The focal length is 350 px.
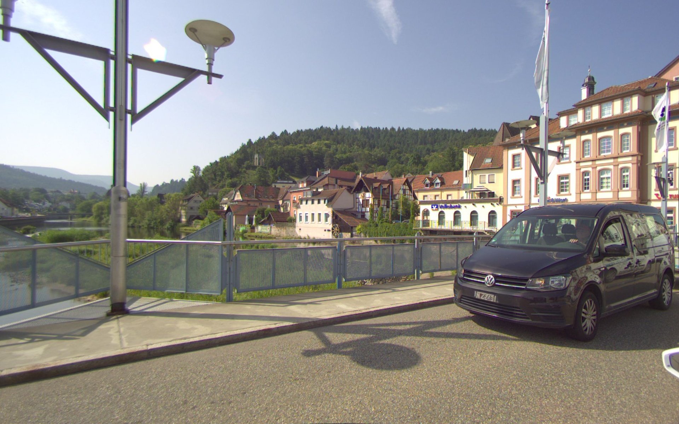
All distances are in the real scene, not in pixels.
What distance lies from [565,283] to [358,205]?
66726 mm

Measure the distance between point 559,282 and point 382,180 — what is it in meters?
70.2

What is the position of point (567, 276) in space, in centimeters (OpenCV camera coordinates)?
(307, 81, 474)

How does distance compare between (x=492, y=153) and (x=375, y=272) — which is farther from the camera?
(x=492, y=153)

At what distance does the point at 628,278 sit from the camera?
207 inches

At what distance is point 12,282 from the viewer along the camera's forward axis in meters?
4.74

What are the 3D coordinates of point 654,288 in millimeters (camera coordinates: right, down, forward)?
(5554, 1275, 6199)

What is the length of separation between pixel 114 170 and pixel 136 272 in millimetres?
2043

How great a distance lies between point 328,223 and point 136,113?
209 feet

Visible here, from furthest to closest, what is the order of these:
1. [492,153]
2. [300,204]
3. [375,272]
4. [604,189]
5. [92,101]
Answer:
[300,204]
[492,153]
[604,189]
[375,272]
[92,101]

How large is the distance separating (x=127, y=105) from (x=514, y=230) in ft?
22.0

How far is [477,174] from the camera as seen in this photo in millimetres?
58081

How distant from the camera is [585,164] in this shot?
3367 centimetres

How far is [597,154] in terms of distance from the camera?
32.6 metres

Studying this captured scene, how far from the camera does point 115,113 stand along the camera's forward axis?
16.7 ft

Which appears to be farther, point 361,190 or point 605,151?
point 361,190

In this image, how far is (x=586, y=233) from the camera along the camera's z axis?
579 centimetres

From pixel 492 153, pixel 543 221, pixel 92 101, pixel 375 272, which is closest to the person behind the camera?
pixel 92 101

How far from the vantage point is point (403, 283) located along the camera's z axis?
30092mm

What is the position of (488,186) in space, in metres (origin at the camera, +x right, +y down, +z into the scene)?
(24.04, -4.48, 57.01)

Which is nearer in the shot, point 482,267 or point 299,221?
point 482,267

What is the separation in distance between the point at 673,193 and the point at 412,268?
108ft

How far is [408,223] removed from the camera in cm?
5351
